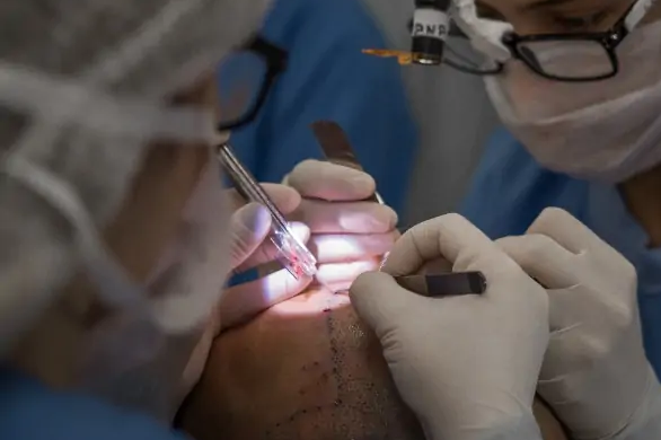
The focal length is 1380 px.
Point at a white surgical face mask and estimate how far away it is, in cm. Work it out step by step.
Pixel: (165, 311)
Edge pixels: (120, 404), (217, 165)
Apparent size = √((217 - 120)² + (404 - 165)²) = 258 px
Actual size ≈ 11.4 cm
Distance from the camera = focal length × actual size / apparent size = 1380 × 11.4 / 258 = 61.0 cm
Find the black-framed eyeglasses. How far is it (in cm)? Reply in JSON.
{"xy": [557, 44], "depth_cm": 87.1}
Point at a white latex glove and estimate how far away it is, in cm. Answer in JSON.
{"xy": [466, 370], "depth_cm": 69.1}
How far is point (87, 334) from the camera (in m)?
0.572
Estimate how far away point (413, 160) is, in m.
1.174
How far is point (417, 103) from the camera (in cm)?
120.8
